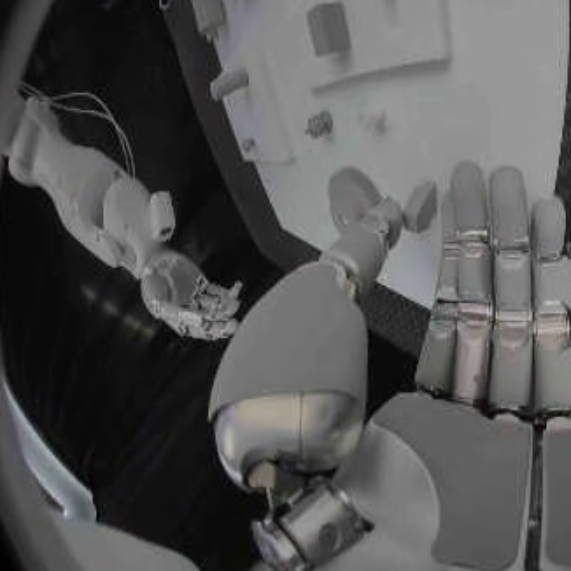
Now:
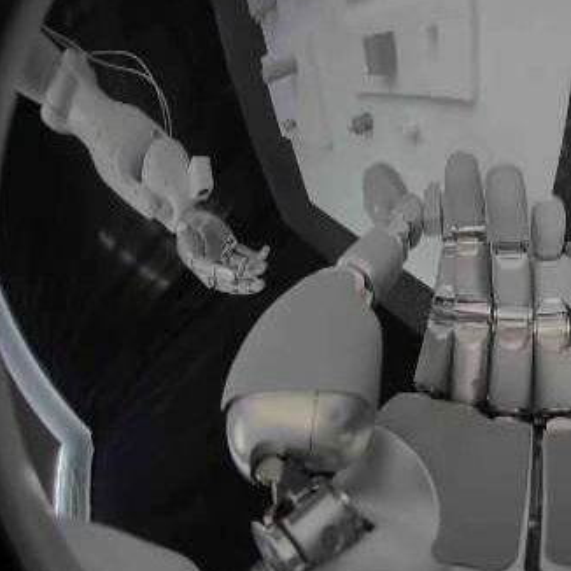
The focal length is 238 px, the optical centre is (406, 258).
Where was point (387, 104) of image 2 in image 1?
[346, 92]
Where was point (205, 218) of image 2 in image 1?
[172, 259]
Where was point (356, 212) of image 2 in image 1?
[325, 230]
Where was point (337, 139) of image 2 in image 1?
[297, 149]
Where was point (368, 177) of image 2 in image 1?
[334, 187]
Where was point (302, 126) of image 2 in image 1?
[261, 144]
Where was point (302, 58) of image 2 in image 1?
[253, 66]
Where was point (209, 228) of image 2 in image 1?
[177, 270]
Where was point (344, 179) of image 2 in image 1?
[310, 195]
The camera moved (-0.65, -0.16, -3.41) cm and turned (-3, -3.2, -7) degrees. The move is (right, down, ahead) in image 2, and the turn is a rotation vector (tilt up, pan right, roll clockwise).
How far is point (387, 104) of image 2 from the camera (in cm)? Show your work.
Match in image 1: (346, 92)
Lens distortion: too large to triangulate
Depth by eye: about 17.1 cm
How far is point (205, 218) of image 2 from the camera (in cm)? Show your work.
Match in image 1: (172, 259)
Lens distortion: too large to triangulate
Depth by eye: about 29.9 cm
